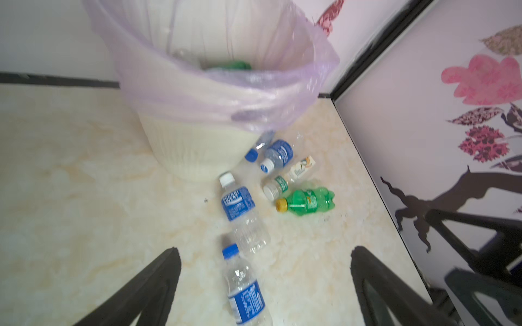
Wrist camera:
Should a hand pushing the yellow-capped green bottle at pixel 305,201 toward the gripper rest on its right side, camera's view? Yes
After applying np.flipud to the image, which would appear lower, the bottle cap at pixel 231,250 or the yellow-capped green bottle at pixel 305,201? The yellow-capped green bottle
